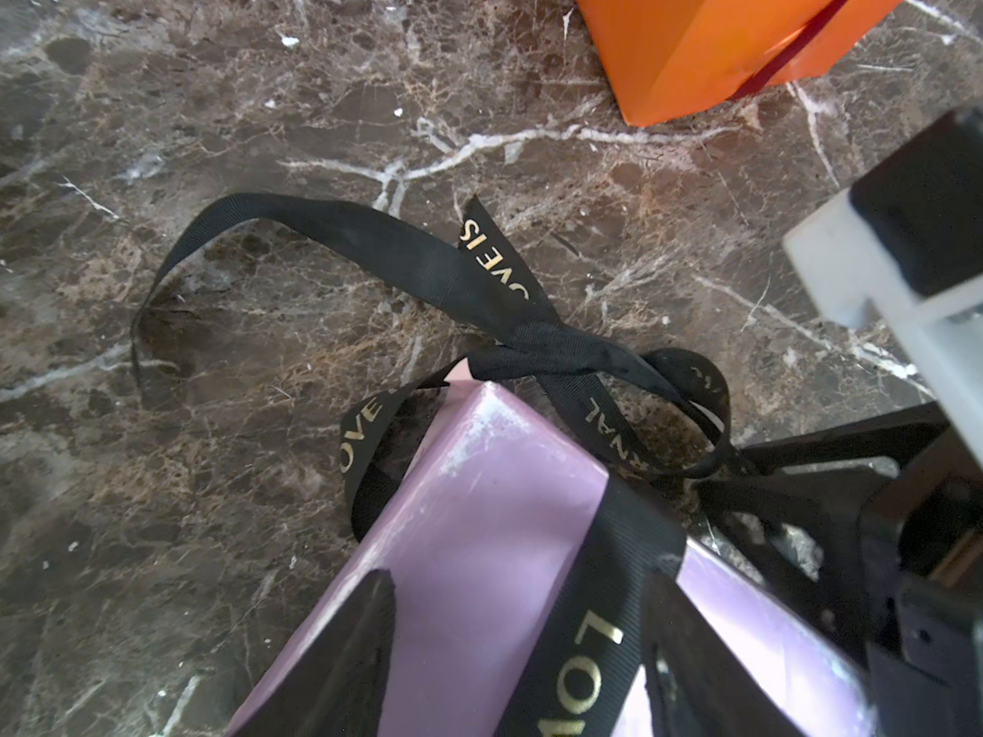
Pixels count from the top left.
how about the black ribbon @ 438,260, up or down from the tool axis in the gripper cam?
up

What is the projected distance from the fingertips to the black ribbon @ 438,260 along the approach direction?
4.7in

Is the gripper going to be short of the knot @ 545,357 even after moving 7in in the direction it points?
nope

Is the knot @ 545,357 to your left, gripper-wise?
nope

The black ribbon @ 438,260 — left of the gripper or not?
yep

